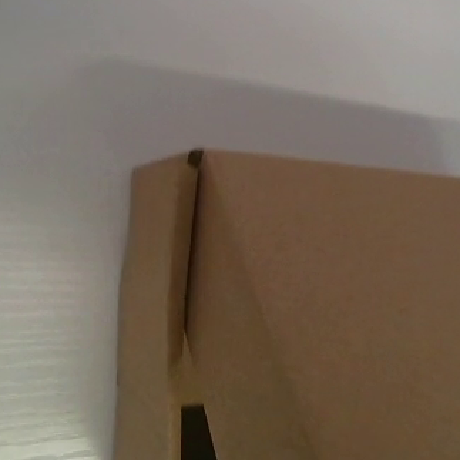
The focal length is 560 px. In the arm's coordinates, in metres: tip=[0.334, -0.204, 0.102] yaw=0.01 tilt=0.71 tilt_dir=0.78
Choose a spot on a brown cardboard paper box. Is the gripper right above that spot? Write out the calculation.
Brown cardboard paper box: pixel (332, 305)
Going straight down, the gripper lands at: (53, 294)
Error right in the image ≈ 0.043 m
Error up in the image ≈ 0.006 m
Image right, in the arm's axes = (cos(yaw), sin(yaw)) = (cos(0.01), sin(0.01)) = (1.000, 0.010)
Image up, in the arm's axes = (-sin(yaw), cos(yaw)) = (-0.010, 1.000)
Move = error right × image right + error up × image up = 0.043 × (1.000, 0.010) + 0.006 × (-0.010, 1.000) = (0.043, 0.006) m
Target = tip + move = (0.334, -0.204) + (0.043, 0.006) = (0.377, -0.198) m
Length of the move = √(0.043² + 0.006²) = 0.043 m
Lined up (within 0.02 m)? 0.043 ≥ 0.02, so no
